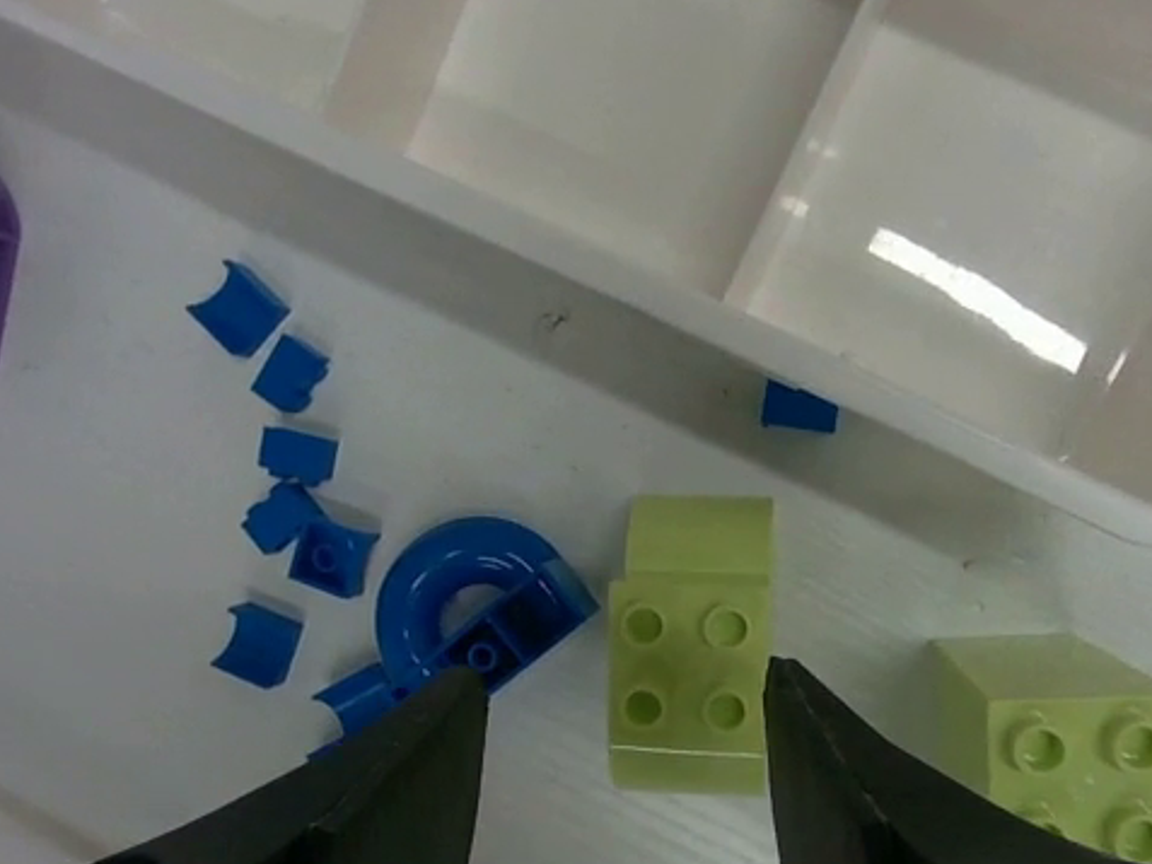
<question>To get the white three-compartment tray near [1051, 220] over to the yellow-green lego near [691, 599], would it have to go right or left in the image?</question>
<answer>Left</answer>
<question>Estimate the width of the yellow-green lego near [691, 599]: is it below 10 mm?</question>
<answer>No</answer>
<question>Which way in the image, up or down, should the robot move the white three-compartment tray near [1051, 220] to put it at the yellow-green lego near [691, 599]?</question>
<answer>Down</answer>
